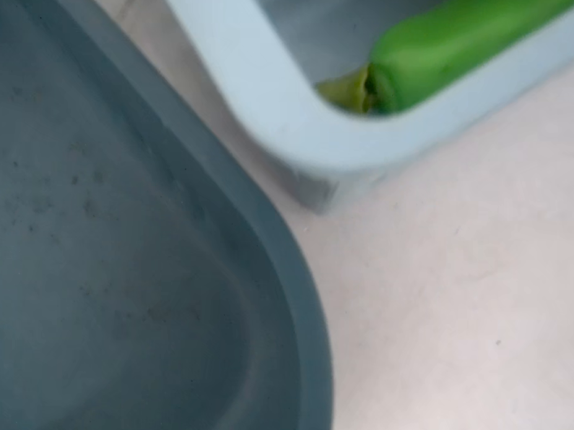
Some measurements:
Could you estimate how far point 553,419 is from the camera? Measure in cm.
~13.2 cm.
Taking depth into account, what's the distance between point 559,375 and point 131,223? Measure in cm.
~14.5 cm.
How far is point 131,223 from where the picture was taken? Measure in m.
~0.146 m.
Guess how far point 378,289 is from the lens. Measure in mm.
~141 mm.
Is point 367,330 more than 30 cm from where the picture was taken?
No.
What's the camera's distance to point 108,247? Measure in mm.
~144 mm.
